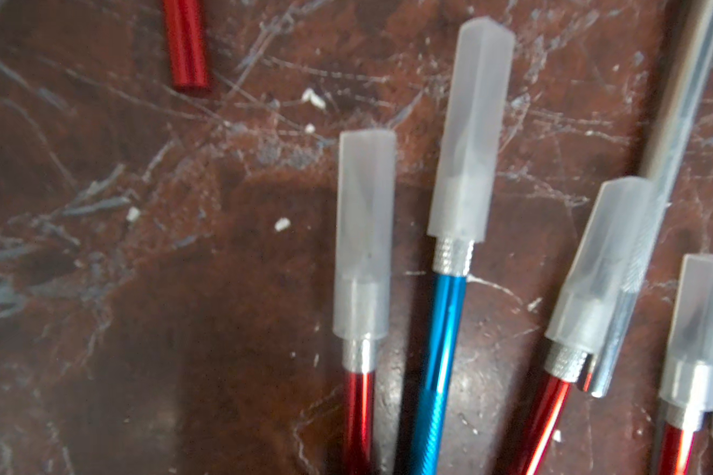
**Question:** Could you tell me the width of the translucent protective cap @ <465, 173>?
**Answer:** The span of the translucent protective cap @ <465, 173> from edge to edge is 1.2 cm.

